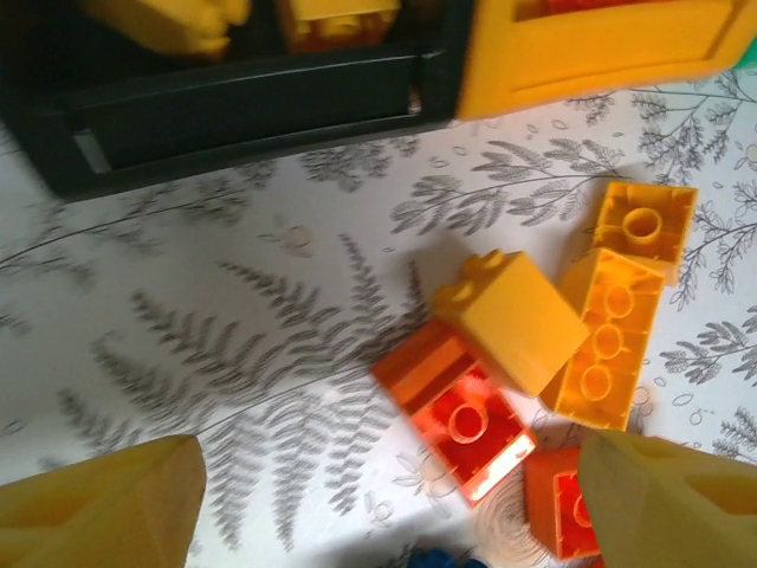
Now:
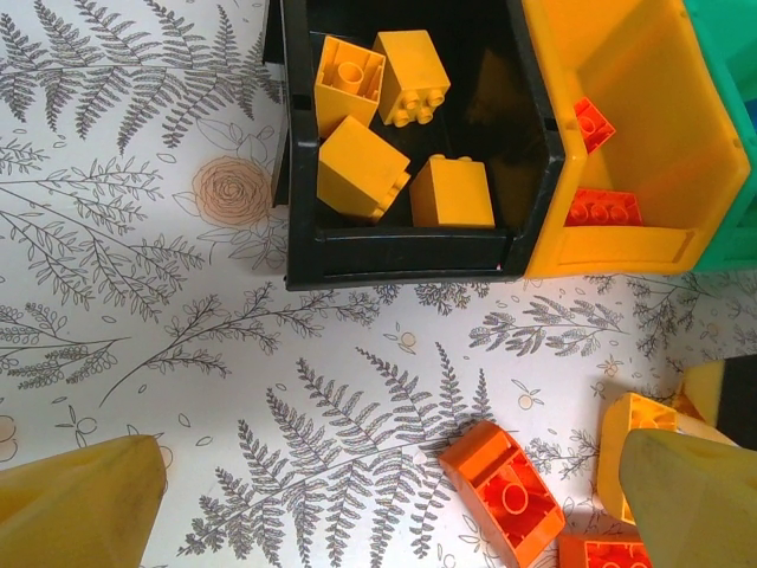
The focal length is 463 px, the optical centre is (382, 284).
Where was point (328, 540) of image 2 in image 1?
[215, 516]
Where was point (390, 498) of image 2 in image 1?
[294, 453]
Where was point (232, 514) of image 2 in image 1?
hidden
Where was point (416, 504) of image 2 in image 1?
[332, 454]
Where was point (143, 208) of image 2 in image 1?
out of view
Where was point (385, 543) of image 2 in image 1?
[292, 507]
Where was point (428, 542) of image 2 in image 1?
[352, 495]
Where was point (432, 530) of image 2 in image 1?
[356, 480]
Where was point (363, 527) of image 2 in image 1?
[261, 493]
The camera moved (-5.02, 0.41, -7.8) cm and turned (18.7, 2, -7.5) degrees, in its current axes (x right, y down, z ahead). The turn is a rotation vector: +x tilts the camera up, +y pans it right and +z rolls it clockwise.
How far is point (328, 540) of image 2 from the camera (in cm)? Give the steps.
Same point in image 1: (215, 516)
Lens distortion: small
Corrected for the turn = (215, 516) rotated by (-18.7, -2, 7.5) degrees = (101, 723)
Parallax in x = 101 − 328 = -227 px
Pixels from centre = 101 − 382 = -281 px
Depth = (focal length × move right − pixels from centre × move ahead) ÷ parallax = (463 × (-5.02) − (-281) × (-7.8)) ÷ (-227) = (-2324.26 − 2191.8) ÷ (-227) = -4516.06 ÷ (-227) = 19.9 cm
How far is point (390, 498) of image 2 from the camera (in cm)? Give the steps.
Same point in image 1: (294, 453)
Lens distortion: small
Corrected for the turn = (294, 453) rotated by (-18.7, -2, 7.5) degrees = (220, 639)
Parallax in x = 220 − 390 = -170 px
Pixels from centre = 220 − 382 = -162 px
Depth = (focal length × move right − pixels from centre × move ahead) ÷ parallax = (463 × (-5.02) − (-162) × (-7.8)) ÷ (-170) = (-2324.26 − 1263.6) ÷ (-170) = -3587.86 ÷ (-170) = 21.1 cm
